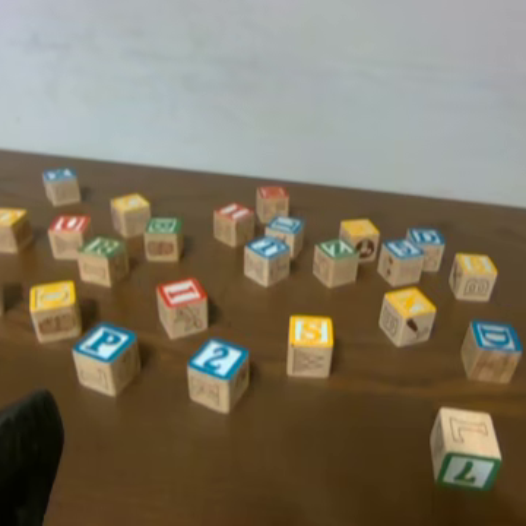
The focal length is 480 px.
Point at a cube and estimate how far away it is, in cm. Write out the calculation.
Location: (465, 444)
Edge pixels: (460, 486), (470, 411)
Size in the image = √((470 - 460)² + (486 - 411)²) = 76 px
Real size ≈ 4.2 cm
Depth = focal length × real size / size in the image = 480 × 4.2 / 76 = 26.5 cm
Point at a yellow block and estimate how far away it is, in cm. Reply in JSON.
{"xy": [53, 294], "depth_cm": 34.1}
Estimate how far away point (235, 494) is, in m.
0.255
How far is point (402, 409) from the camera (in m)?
0.312
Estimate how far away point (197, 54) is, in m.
0.558
